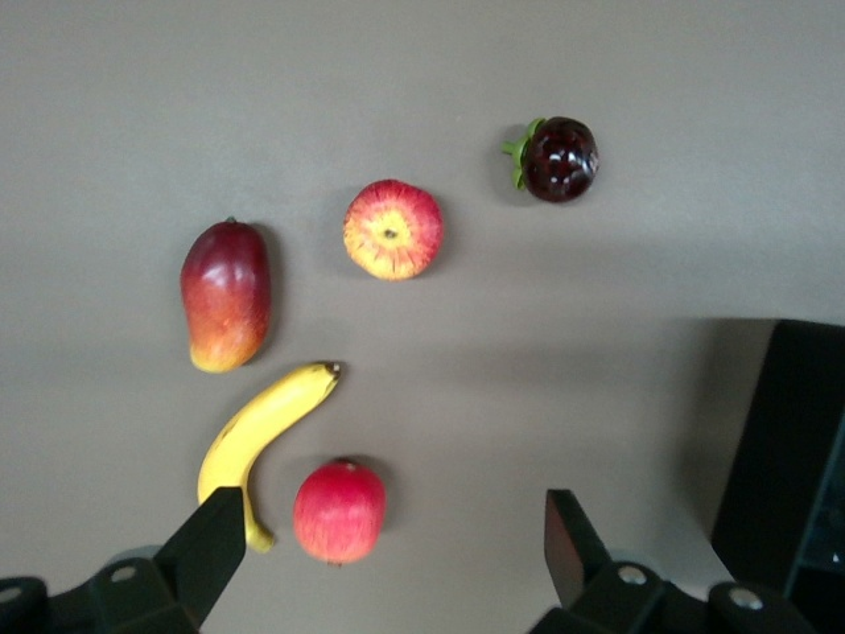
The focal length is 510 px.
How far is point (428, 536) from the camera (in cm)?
47.4
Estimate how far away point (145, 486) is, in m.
0.470
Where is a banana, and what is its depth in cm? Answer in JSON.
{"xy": [300, 390], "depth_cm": 41.6}
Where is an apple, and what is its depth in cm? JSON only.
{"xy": [394, 221], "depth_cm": 36.3}
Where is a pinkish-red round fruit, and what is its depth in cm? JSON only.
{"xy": [341, 501], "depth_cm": 40.2}
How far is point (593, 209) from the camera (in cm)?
41.9
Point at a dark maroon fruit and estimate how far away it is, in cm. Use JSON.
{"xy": [556, 157], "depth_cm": 36.5}
